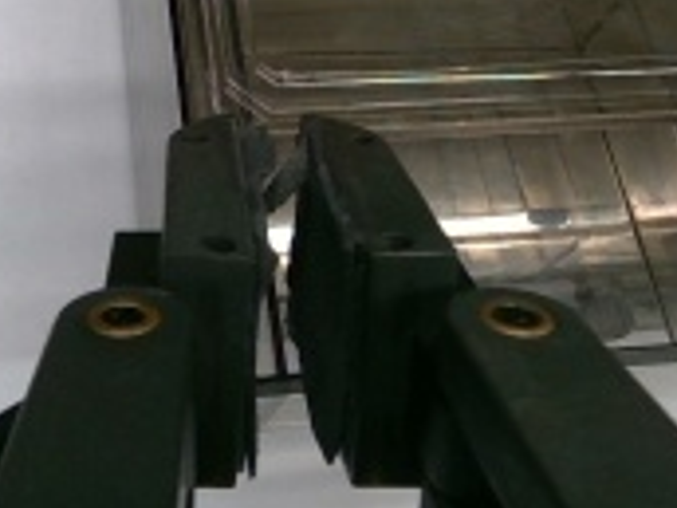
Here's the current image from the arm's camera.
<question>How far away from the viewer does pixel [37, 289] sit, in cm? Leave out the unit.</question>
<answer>19.9</answer>
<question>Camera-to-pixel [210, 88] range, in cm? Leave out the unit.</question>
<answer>9.6</answer>
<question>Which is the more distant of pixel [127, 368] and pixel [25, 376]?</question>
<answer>pixel [25, 376]</answer>
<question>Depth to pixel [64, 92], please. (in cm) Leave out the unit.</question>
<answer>21.9</answer>
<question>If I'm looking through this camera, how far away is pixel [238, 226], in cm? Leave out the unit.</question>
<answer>8.4</answer>
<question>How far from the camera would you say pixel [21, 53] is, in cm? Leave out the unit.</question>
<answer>21.9</answer>
